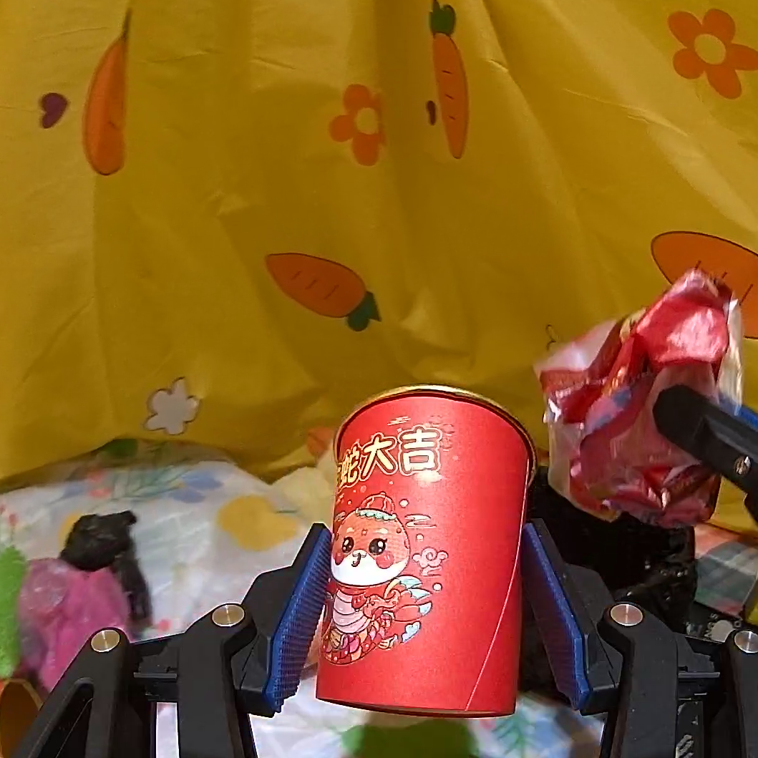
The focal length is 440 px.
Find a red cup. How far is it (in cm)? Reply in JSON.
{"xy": [434, 464], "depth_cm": 11.1}
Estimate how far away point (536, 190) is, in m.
0.339
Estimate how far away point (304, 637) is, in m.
0.087
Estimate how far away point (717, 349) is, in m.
0.105
